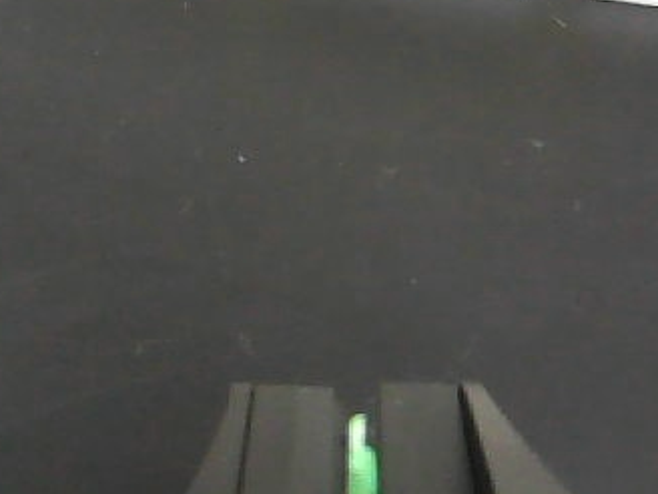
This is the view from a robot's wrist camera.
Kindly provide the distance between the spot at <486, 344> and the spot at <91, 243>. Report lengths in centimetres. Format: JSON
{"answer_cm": 17.1}
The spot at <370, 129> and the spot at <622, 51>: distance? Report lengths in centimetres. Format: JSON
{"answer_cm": 13.7}
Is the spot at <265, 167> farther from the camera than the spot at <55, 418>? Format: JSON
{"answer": true}
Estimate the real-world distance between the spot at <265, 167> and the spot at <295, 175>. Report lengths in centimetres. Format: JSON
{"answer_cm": 1.5}
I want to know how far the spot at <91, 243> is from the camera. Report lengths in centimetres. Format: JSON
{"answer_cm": 42.8}
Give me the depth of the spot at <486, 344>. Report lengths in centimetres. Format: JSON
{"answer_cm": 40.2}
